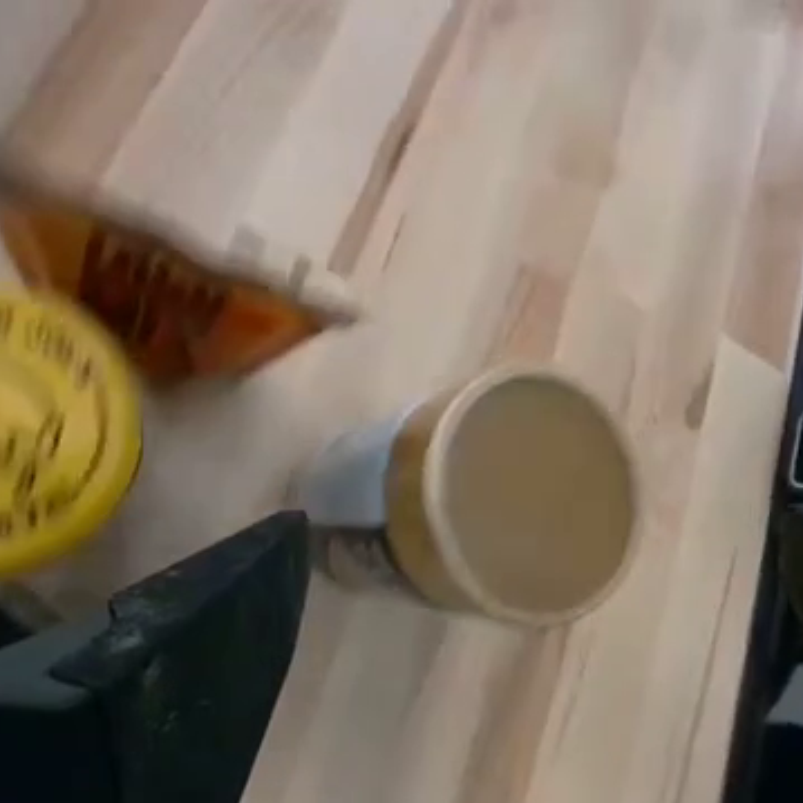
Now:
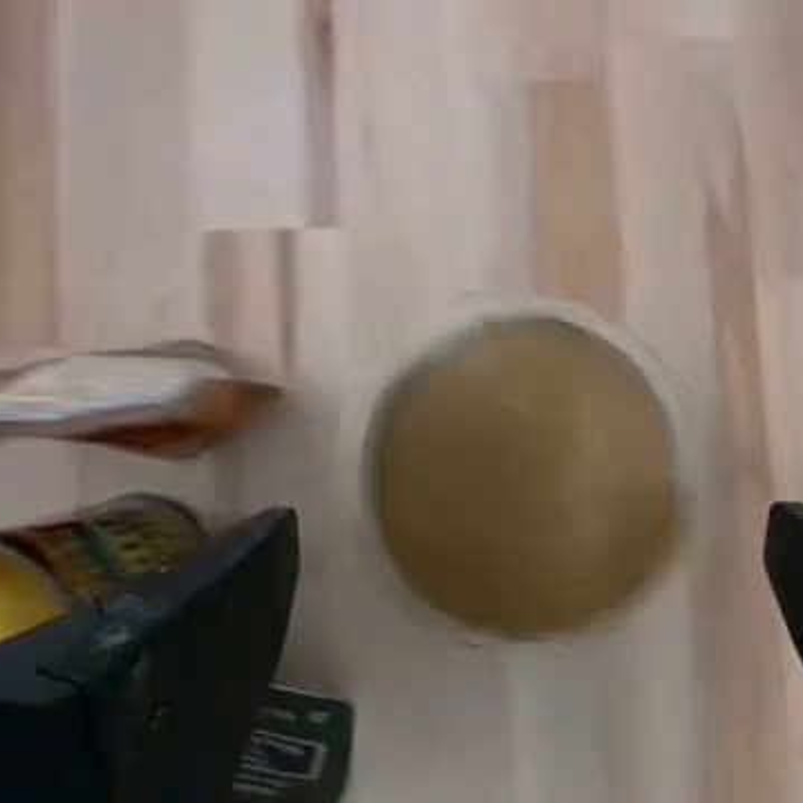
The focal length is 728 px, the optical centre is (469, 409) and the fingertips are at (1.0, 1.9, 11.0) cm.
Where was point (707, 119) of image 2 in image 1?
[618, 351]
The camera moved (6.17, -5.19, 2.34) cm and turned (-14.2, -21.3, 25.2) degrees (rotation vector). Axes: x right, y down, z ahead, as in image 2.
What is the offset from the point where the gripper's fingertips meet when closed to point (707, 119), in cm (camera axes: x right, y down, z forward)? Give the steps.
Match in image 1: (618, 351)
Lens distortion: small
Without the rotation = (618, 351) rotated by (14.2, 21.3, -25.2) degrees = (856, -1)
Parallax in x = 856 - 707 = 149 px
Pixels from centre = 856 - 469 = 387 px
Depth = (focal length * move right - pixels from centre * move ahead) / parallax = (728 * 6.17 - 387 * 2.34) / 149 = (4491.76 - 905.58) / 149 = 3586.18 / 149 = 24.1 cm
Right of the camera ~ 7.9 cm
Down from the camera ~ -9.7 cm
Offset = (right, down, depth) - fingertips = (7.9, -9.7, 24.1) - (1.0, 1.9, 11.0) = (6.9, -11.6, 13.1) cm
Between the fingers? no
